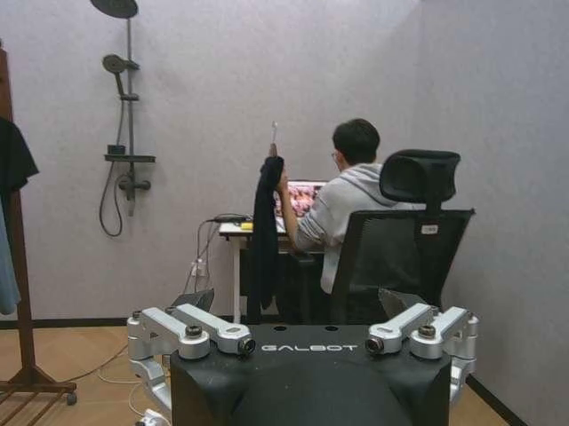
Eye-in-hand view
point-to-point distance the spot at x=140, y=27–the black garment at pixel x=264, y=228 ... 1.60 meters
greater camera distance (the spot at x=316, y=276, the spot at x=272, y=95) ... the spot at x=272, y=95
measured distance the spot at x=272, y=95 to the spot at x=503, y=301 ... 1.67 meters
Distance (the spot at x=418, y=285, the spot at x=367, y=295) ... 0.19 meters
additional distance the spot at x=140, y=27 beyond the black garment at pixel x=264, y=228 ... 0.77 meters
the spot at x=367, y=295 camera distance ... 1.24 meters
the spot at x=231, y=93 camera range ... 2.16 meters
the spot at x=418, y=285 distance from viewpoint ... 1.26 meters
